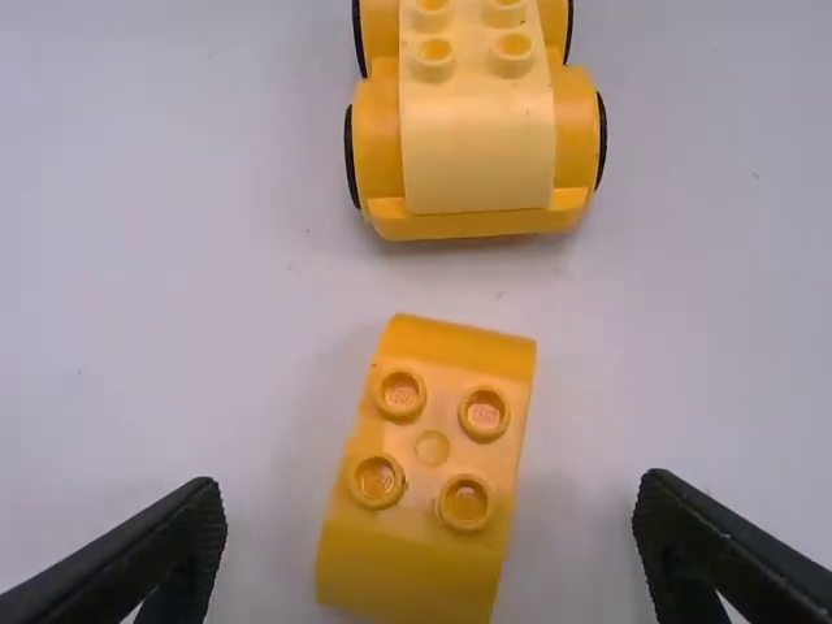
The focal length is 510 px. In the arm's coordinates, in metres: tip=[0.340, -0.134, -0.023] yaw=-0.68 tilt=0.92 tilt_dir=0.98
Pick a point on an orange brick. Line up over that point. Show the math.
Orange brick: at (429, 447)
Going straight down, the gripper lands at: (429, 501)
Offset right in the picture ≈ 0.001 m
Offset up in the picture ≈ 0.008 m
Picture right, in the arm's axes = (cos(yaw), sin(yaw)) = (cos(-0.68), sin(-0.68)) = (0.778, -0.629)
Picture up, in the arm's axes = (-sin(yaw), cos(yaw)) = (0.629, 0.778)
Move = offset right · picture right + offset up · picture up = 0.001 · (0.778, -0.629) + 0.008 · (0.629, 0.778) = (0.006, 0.006) m
Target = tip + move = (0.340, -0.134) + (0.006, 0.006) = (0.346, -0.128) m
Distance to move = √(0.006² + 0.006²) = 0.008 m
Lined up before the move (within 0.02 m)? 0.008 < 0.02, so yes
